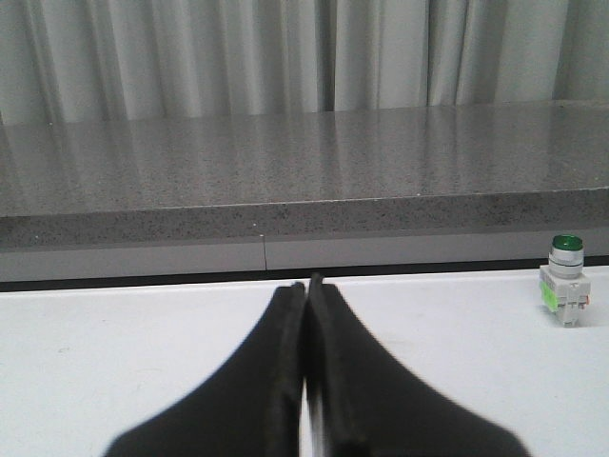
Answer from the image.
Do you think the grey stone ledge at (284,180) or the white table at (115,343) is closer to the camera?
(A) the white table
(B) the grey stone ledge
A
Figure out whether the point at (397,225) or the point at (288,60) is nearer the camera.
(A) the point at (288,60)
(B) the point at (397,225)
B
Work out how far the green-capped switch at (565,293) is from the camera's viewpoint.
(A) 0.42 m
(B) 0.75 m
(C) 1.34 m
A
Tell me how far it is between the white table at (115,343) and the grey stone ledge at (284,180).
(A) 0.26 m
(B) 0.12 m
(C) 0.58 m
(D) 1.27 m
A
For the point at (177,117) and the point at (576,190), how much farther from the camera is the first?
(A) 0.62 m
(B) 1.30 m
A
